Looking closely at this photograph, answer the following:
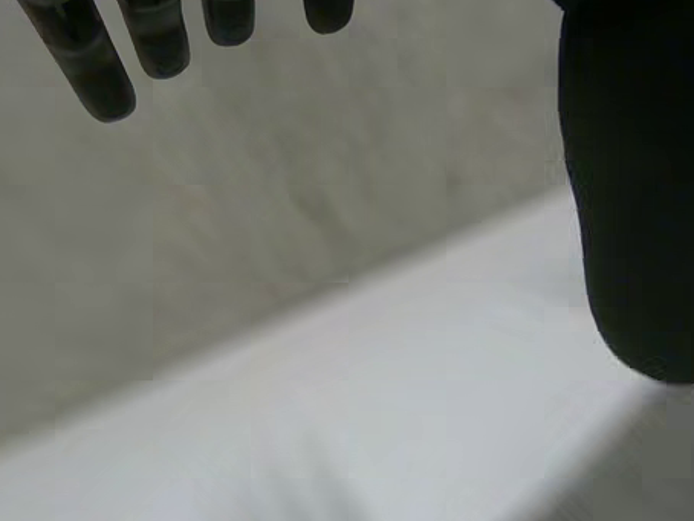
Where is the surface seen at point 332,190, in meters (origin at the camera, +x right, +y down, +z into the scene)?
(-0.017, -0.084, 0.721)

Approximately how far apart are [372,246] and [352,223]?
40 mm

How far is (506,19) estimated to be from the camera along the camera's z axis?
2.480ft

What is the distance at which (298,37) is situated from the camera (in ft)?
2.205

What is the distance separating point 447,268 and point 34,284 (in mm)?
458

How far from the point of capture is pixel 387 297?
27.36 inches

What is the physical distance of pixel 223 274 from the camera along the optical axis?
69.6cm

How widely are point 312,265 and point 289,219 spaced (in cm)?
6.4

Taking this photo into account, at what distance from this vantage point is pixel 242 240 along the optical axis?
27.40 inches

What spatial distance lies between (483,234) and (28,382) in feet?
1.842

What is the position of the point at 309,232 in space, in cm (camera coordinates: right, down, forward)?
(-4.5, -3.3, 72.2)

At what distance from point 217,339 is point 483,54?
482 mm

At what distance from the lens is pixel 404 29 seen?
0.712 metres

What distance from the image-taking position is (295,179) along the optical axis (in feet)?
2.308

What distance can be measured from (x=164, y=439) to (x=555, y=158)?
61.2cm

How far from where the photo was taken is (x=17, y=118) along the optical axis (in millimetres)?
595

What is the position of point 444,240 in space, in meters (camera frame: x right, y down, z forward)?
(0.127, -0.026, 0.785)

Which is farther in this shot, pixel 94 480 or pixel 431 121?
pixel 431 121

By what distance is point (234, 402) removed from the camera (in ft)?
1.936
